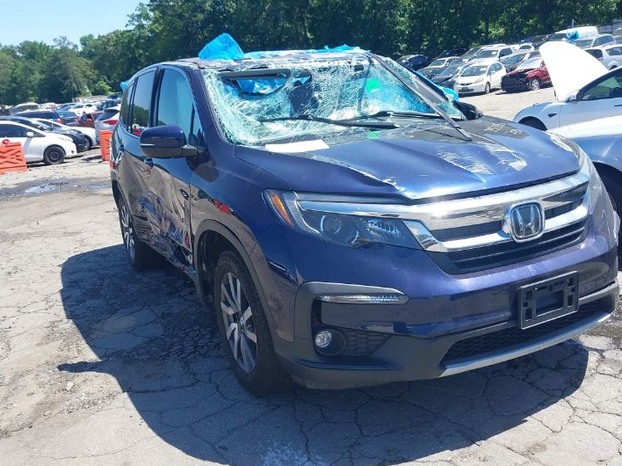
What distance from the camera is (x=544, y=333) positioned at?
313 centimetres

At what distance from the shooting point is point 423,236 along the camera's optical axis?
9.41ft

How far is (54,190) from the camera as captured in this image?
13.6 meters

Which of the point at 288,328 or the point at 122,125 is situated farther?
the point at 122,125

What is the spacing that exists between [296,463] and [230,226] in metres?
1.24

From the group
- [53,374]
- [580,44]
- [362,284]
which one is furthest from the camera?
[580,44]

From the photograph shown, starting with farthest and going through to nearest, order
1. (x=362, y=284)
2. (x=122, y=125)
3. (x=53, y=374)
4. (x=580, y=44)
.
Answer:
(x=580, y=44), (x=122, y=125), (x=53, y=374), (x=362, y=284)

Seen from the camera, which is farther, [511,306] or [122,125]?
[122,125]

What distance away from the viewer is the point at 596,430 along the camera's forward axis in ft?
10.1

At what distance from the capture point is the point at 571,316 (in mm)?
3246

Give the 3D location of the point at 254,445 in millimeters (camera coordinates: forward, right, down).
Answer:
(3195, -283, 1058)

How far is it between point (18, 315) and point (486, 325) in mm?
4215

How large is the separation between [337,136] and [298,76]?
31.1 inches

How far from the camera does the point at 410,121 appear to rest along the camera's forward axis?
4.07 meters

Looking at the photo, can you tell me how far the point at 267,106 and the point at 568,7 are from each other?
5344 cm

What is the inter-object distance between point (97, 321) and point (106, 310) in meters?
0.23

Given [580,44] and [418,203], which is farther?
[580,44]

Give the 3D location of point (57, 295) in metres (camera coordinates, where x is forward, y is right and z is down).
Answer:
(5.95, -2.36, 0.58)

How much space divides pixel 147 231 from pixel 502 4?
52.6 meters

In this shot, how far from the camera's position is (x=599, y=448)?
2.93 meters

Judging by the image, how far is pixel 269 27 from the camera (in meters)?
56.4

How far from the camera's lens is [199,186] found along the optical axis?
3833 mm

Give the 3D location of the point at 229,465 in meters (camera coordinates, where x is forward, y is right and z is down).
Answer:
(3.04, -0.39, 1.10)
